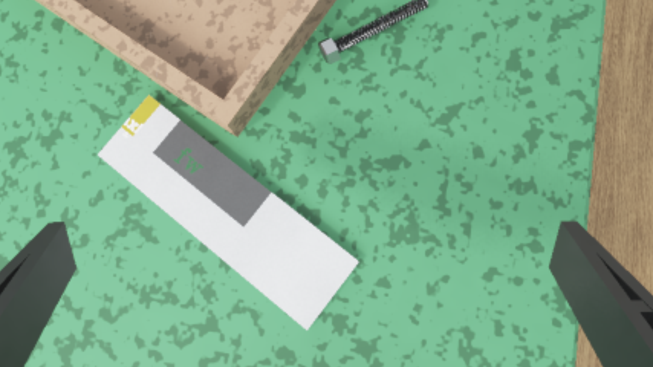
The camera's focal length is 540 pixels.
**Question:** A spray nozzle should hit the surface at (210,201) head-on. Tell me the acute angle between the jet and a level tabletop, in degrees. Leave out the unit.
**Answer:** 90

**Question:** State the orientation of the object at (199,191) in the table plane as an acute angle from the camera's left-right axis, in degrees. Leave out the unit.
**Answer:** 38

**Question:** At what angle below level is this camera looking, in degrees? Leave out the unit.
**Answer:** 82

